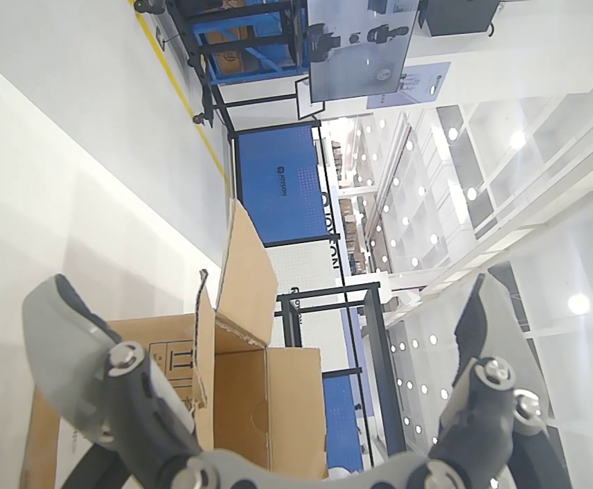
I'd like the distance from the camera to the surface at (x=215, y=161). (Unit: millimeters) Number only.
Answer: 3389
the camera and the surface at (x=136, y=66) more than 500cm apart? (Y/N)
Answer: N.
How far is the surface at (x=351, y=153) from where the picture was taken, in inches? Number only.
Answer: 226.7
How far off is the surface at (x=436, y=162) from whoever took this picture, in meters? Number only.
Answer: 5.482
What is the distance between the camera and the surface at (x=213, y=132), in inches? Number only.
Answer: 134.2
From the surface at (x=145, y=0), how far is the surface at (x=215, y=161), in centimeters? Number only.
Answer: 151.3
